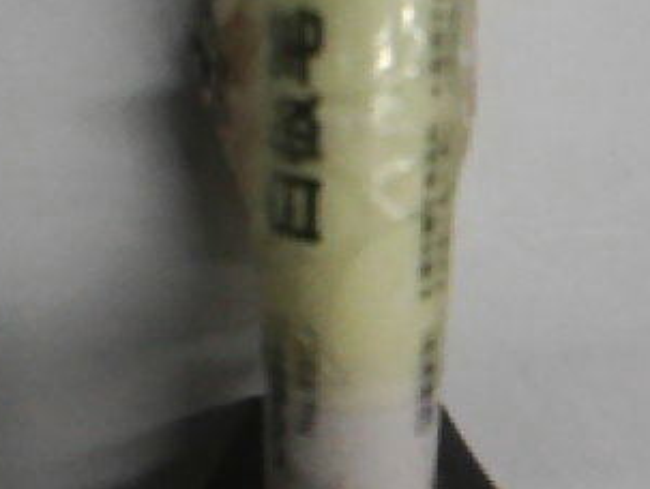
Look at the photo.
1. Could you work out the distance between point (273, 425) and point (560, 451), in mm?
47 millimetres
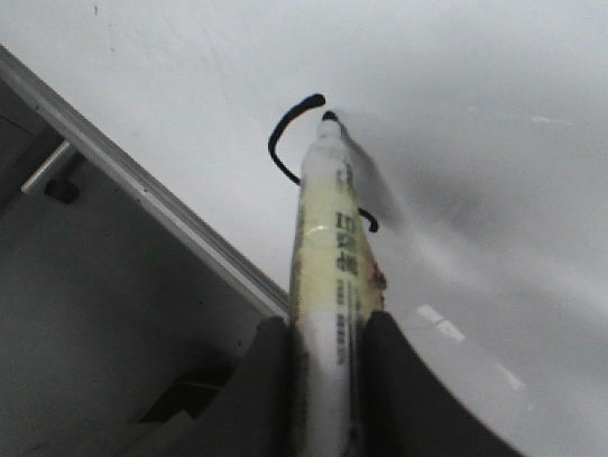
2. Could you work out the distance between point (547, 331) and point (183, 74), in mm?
156 millimetres
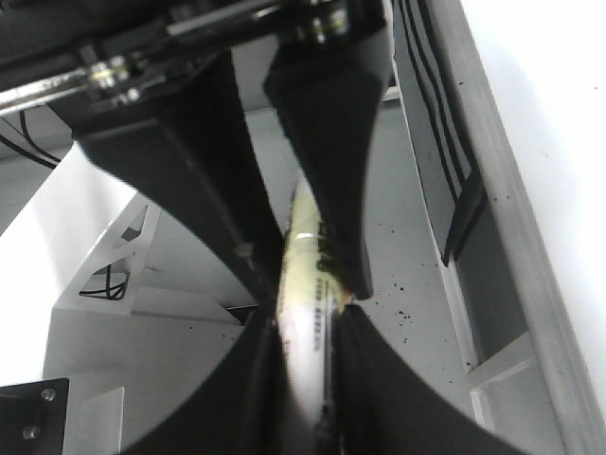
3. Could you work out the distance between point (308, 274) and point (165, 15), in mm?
67 millimetres
